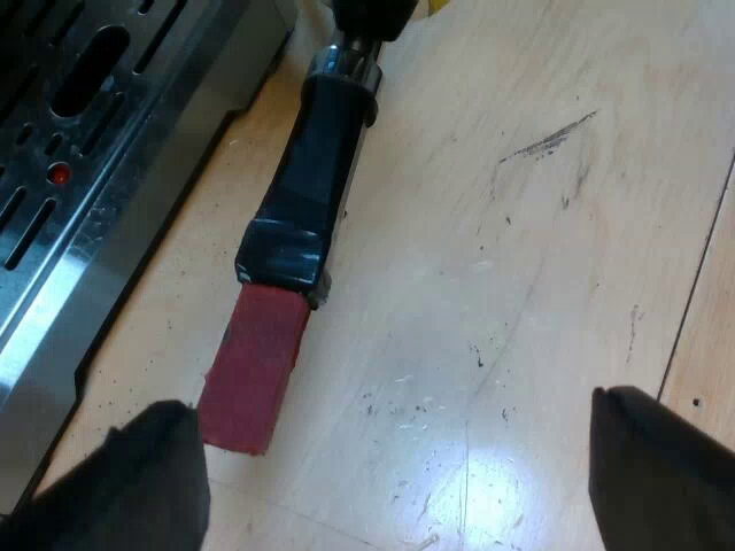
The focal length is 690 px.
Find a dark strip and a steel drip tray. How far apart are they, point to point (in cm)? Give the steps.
Dark strip: pixel (49, 203), depth ≈ 30.7 cm
Steel drip tray: pixel (118, 91), depth ≈ 32.2 cm
Gap across the image ≈ 5.9 cm
Depth gap = 32.2 - 30.7 = 1.5 cm
Straight-line distance = √(gap across the image² + depth gap²) = √(5.9² + 1.5²) = 6.1 cm
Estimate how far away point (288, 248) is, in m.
0.195
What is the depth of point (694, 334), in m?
0.330
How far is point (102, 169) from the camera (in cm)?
30.9
